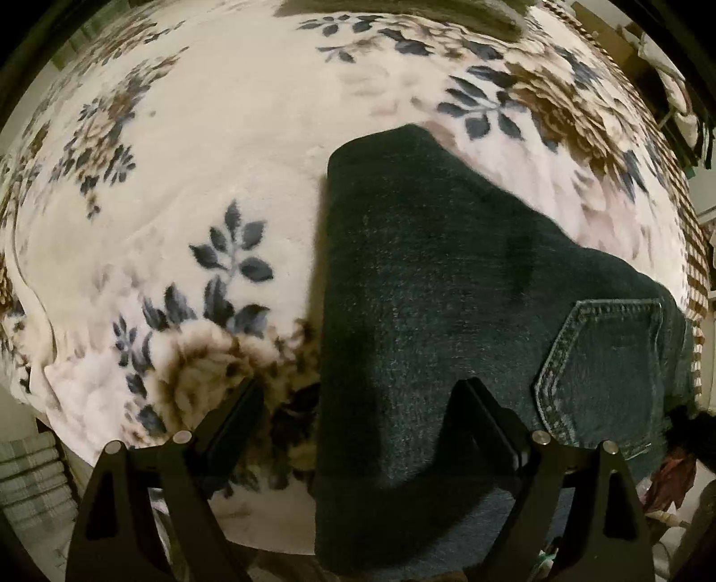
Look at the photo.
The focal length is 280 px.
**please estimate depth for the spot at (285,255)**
Looks like 18.5 cm.

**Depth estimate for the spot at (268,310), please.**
Approximately 18.2 cm.

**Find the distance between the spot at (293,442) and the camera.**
About 17.9 cm from the camera.

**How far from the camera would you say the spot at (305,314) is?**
18.2 cm or so.

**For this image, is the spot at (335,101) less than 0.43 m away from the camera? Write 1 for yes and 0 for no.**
1

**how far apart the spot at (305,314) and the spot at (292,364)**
Straight line: 3.6 cm.

